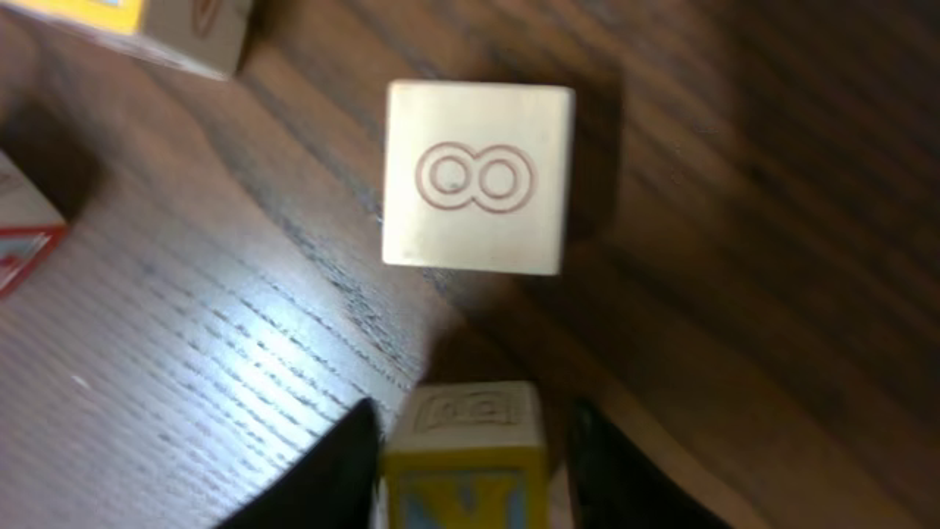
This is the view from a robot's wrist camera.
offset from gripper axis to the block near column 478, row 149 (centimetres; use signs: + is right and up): (0.2, 5.6)
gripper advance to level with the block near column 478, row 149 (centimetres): 0.5
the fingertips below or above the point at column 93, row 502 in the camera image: above
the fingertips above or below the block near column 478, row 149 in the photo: below
